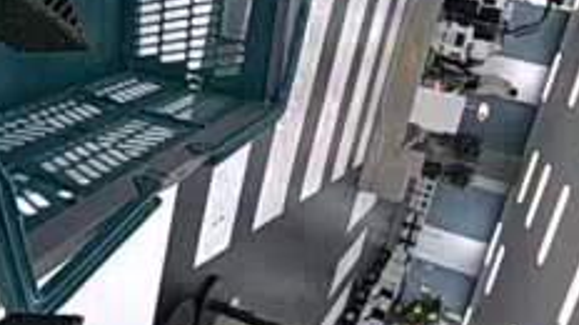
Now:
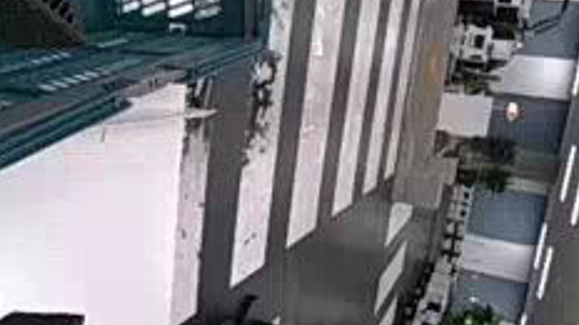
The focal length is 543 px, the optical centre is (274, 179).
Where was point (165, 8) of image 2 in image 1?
[185, 59]
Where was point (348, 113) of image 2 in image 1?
[325, 102]
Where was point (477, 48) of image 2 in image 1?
[457, 46]
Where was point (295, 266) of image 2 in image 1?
[258, 247]
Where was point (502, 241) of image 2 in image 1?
[458, 235]
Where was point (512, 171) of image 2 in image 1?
[476, 168]
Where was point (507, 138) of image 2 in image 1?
[475, 136]
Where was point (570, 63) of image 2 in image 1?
[543, 69]
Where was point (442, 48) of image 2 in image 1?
[424, 42]
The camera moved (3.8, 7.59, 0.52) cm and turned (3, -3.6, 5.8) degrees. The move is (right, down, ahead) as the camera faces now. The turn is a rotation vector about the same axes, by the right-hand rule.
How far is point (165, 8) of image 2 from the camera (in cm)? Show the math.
Match in image 1: (185, 59)
Lens distortion: small
With the camera's turn undone = (185, 59) rotated by (-3, 3.6, -5.8) degrees = (210, 97)
Parallax in y = 97 - 8 = 89 px
Pixels from centre = 97 - 179 = -82 px
Depth = (focal length * move down - pixels from centre * move ahead) / parallax = (543 * 7.59 - (-82) * 0.52) / 89 = (4121.37 - (-42.64)) / 89 = 4164.01 / 89 = 46.8 cm
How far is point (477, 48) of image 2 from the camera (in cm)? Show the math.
Match in image 1: (457, 46)
Lens distortion: small
With the camera's turn undone = (457, 46) rotated by (-3, 3.6, -5.8) degrees = (480, 53)
Parallax in y = 53 - 48 = 5 px, too small to triangulate
Estimated depth ≈ 842.3 cm
